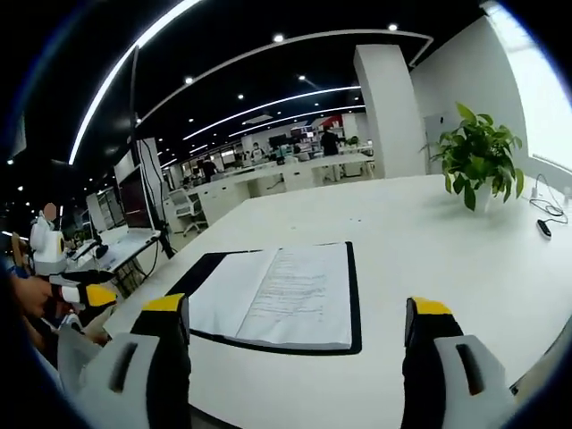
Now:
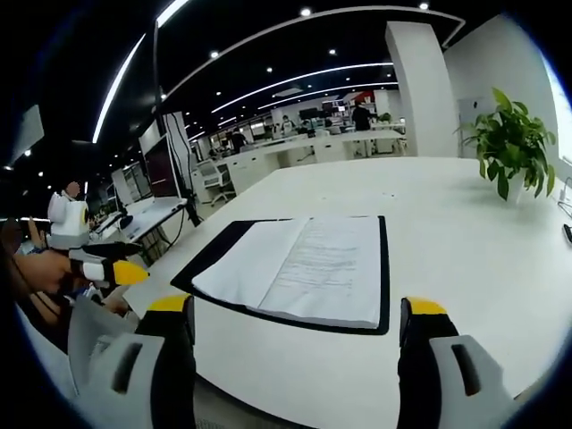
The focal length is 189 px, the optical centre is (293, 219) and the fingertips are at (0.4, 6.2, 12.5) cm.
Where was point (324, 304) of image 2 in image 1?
[298, 330]
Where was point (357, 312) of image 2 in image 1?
[330, 335]
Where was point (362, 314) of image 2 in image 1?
[334, 336]
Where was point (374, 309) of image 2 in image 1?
[345, 331]
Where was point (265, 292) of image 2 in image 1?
[241, 322]
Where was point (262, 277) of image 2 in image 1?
[237, 308]
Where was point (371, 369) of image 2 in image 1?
[347, 387]
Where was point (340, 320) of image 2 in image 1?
[313, 344]
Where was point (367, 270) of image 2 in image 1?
[337, 295]
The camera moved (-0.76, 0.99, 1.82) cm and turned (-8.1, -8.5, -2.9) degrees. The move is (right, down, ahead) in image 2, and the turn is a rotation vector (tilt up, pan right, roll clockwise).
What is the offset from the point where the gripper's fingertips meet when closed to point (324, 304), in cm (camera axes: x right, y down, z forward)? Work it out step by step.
Match in image 1: (298, 330)
Lens distortion: too large to triangulate
Depth by eye ≈ 25.5 cm
Right of the camera ≈ 4.6 cm
Down from the camera ≈ 12.4 cm
Offset = (right, down, depth) − fingertips = (4.6, 12.4, 25.5) − (0.4, 6.2, 12.5) = (4.2, 6.2, 13.0) cm
Between the fingers? no
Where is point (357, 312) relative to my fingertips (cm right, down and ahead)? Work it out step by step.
Match in image 1: (330, 335)
Lens distortion: too large to triangulate
Depth by eye ≈ 22.6 cm
Right of the camera ≈ 8.8 cm
Down from the camera ≈ 12.7 cm
Offset = (right, down, depth) − fingertips = (8.8, 12.7, 22.6) − (0.4, 6.2, 12.5) = (8.4, 6.5, 10.1) cm
Between the fingers? no
